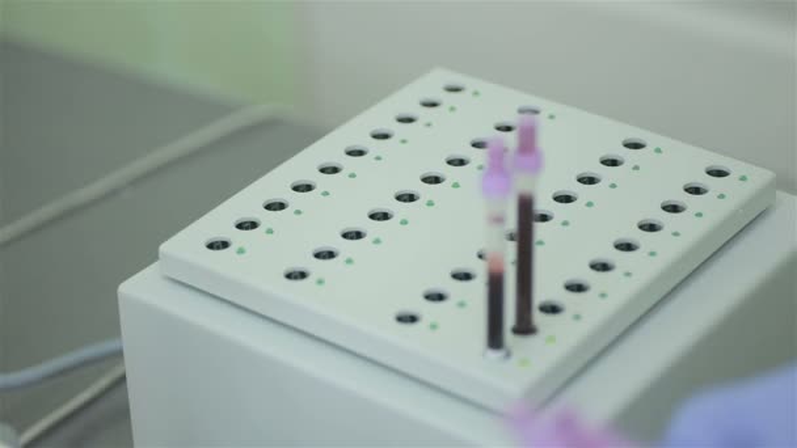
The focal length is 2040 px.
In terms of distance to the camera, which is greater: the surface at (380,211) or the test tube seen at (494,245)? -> the surface at (380,211)
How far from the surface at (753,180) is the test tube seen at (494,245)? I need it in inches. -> 9.8 inches
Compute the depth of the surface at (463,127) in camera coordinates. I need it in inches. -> 48.6 inches
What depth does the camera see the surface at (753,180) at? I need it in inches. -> 45.9 inches
